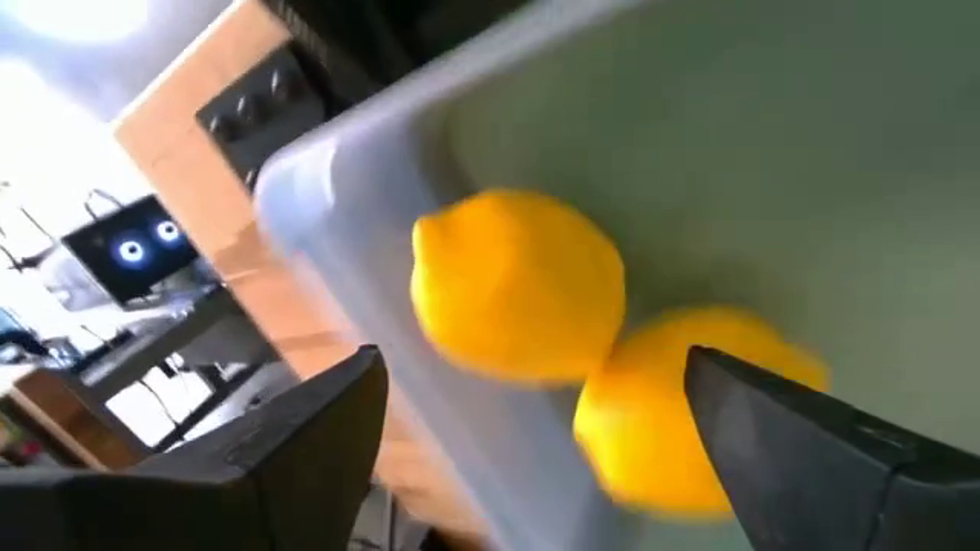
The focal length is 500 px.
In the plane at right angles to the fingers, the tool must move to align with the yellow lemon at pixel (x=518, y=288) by 0.4 centimeters to the left and 1.2 centimeters up.
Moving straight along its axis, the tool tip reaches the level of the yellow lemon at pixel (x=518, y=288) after 1.8 centimeters.
